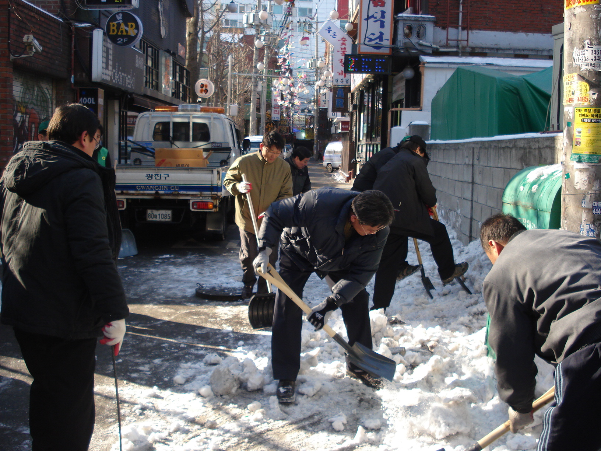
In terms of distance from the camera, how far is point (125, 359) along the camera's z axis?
4434 millimetres

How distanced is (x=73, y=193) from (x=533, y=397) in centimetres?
217

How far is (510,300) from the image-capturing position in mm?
2133

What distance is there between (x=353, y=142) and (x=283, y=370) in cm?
2378

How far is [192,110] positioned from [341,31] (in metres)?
11.2

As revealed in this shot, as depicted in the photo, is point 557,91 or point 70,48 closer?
point 557,91

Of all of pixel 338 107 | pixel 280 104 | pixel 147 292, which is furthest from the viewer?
pixel 280 104

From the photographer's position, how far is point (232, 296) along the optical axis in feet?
20.3

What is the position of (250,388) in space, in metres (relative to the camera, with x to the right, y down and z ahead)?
(-0.36, 1.17, 3.87)

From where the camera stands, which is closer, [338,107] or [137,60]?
[137,60]

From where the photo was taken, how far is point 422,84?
13992 millimetres

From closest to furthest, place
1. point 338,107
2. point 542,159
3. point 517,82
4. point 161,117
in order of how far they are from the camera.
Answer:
point 542,159
point 517,82
point 161,117
point 338,107

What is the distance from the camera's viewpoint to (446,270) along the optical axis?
590 centimetres

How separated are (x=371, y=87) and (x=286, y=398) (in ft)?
61.9

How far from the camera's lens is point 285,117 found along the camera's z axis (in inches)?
2170

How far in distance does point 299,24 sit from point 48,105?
19.9 m

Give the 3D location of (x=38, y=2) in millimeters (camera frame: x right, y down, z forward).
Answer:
(-5597, -4764, 11469)

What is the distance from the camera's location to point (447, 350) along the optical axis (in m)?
4.33

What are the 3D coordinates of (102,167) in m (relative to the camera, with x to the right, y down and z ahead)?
(-0.94, -0.27, 2.54)

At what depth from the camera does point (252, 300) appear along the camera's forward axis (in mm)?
4496

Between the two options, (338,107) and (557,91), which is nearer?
(557,91)

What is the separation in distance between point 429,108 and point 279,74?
33727mm

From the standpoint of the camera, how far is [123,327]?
2.48 m
